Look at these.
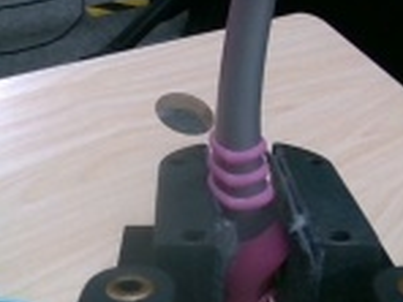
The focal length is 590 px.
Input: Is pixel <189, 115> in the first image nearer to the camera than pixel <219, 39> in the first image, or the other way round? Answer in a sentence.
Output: From the camera's viewpoint, the closer of pixel <219, 39> in the first image and pixel <189, 115> in the first image is pixel <189, 115> in the first image.
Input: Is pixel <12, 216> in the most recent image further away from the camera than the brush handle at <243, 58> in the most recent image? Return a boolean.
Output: True
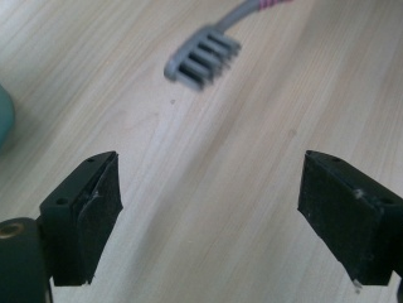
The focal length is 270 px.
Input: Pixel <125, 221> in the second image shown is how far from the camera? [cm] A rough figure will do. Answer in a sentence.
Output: The image puts pixel <125, 221> in the second image shown at a depth of 17 centimeters.
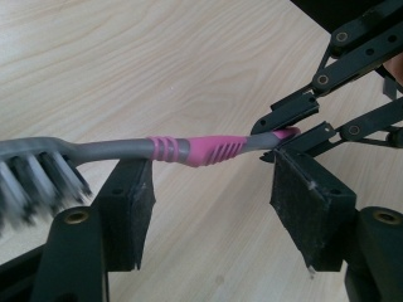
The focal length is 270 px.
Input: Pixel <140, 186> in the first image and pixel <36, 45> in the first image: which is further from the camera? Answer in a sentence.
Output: Of pixel <140, 186> in the first image and pixel <36, 45> in the first image, the one with the larger depth is pixel <36, 45> in the first image.
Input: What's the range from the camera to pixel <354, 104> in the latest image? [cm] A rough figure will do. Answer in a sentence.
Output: The image puts pixel <354, 104> in the latest image at a depth of 36 centimeters.
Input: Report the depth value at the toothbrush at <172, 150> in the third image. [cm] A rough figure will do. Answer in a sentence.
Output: The depth at the toothbrush at <172, 150> in the third image is 9 centimeters.
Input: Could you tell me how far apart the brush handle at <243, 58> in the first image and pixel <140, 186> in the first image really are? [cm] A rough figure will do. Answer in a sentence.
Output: The actual distance between the brush handle at <243, 58> in the first image and pixel <140, 186> in the first image is close to 33 centimeters.
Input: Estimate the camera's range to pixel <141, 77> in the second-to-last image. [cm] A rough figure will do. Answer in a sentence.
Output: The range from the camera to pixel <141, 77> in the second-to-last image is 19 centimeters.
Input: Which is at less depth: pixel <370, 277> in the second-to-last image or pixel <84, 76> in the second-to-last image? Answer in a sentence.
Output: Checking pixel <370, 277> in the second-to-last image against pixel <84, 76> in the second-to-last image, the one with less depth is pixel <370, 277> in the second-to-last image.
